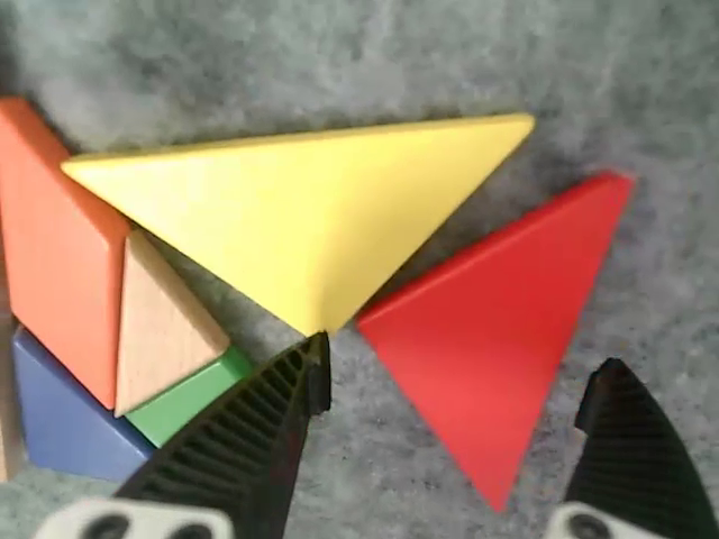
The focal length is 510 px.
What's the camera depth reading for the spot at pixel (626, 51)? Answer: about 99 millimetres
If I drew a straight line from the spot at pixel (129, 79) to the spot at pixel (325, 383), how long would it be? Answer: about 76 millimetres
If I'm looking through this camera, how far away is the spot at pixel (420, 67)? Answer: about 102 millimetres
